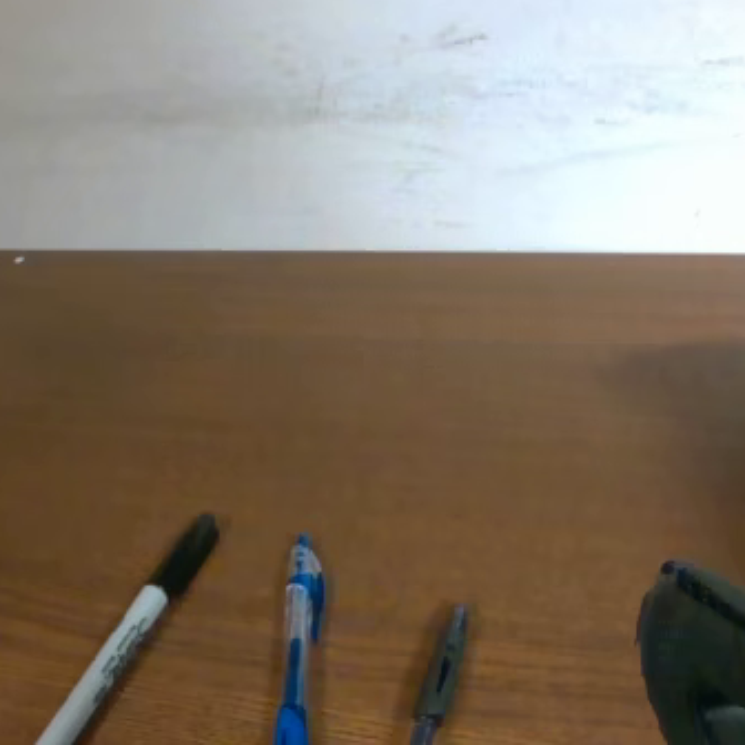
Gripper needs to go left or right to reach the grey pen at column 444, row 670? Right
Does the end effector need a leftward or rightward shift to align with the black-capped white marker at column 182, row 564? Left
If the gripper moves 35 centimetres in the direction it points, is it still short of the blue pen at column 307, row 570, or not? No
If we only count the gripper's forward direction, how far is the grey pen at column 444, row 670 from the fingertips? About 11.6 centimetres
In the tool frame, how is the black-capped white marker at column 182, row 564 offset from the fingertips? Left by 5.4 centimetres, down by 15.5 centimetres, forward by 17.4 centimetres
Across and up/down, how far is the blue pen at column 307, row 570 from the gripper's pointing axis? Right by 0.1 centimetres, down by 15.2 centimetres
